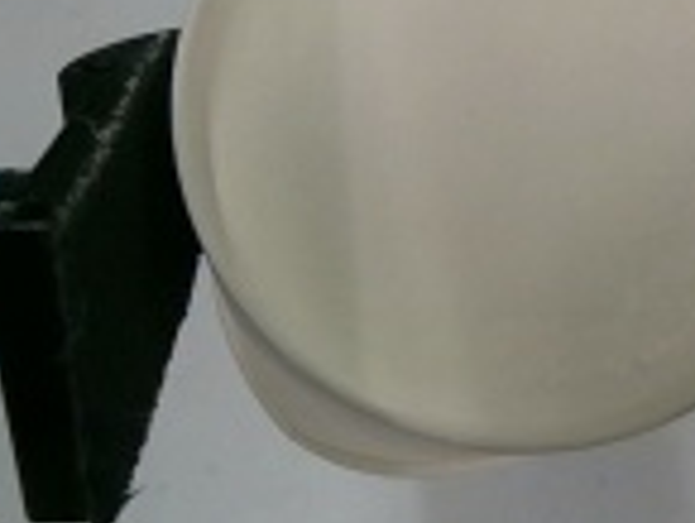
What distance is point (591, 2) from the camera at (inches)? Approximately 3.9 in.
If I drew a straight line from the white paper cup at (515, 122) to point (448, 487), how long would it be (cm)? Approximately 22.0 cm.
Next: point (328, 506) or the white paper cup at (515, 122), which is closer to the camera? The white paper cup at (515, 122).
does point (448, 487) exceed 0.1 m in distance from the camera Yes.
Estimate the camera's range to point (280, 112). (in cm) Approximately 9.7 cm.
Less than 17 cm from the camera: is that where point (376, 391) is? Yes.
